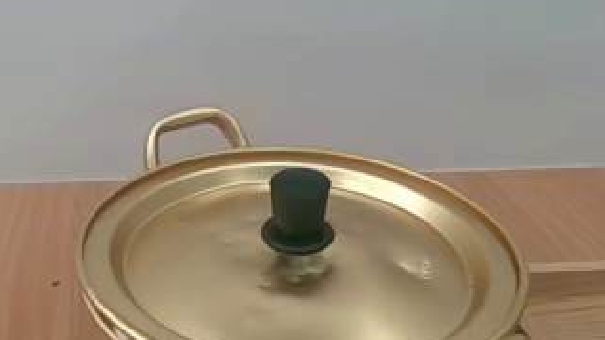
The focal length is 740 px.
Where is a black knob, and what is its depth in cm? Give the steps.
Location: (294, 207)
Edge pixels: (296, 169), (296, 253)
Span in the image = 253 − 169 = 84 px
Real span ≈ 3.2 cm
Distance from the camera = focal length × real span / span in the image = 740 × 3.2 / 84 = 28.2 cm
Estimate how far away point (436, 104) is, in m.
0.481
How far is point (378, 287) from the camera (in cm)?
26.5
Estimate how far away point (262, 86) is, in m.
0.469
